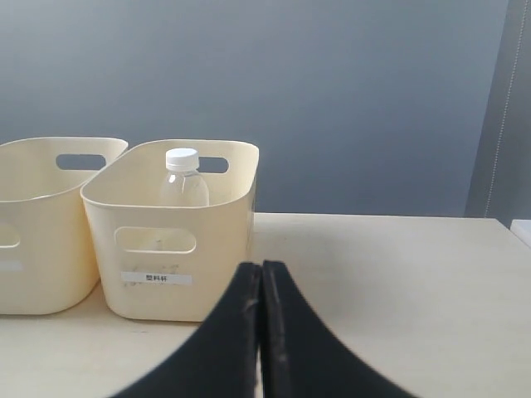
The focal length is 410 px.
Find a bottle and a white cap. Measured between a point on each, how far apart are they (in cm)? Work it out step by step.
Bottle: at (185, 188), depth ≈ 50.0 cm
White cap: at (181, 159), depth ≈ 48.5 cm
Offset in the image plane ≈ 3.5 cm
Depth offset = 50.0 − 48.5 = 1.5 cm
Total distance = √(offset in the image plane² + depth offset²) = √(3.5² + 1.5²) = 3.8 cm
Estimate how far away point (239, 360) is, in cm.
7.0
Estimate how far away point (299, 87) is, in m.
0.98
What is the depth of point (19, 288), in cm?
43.4
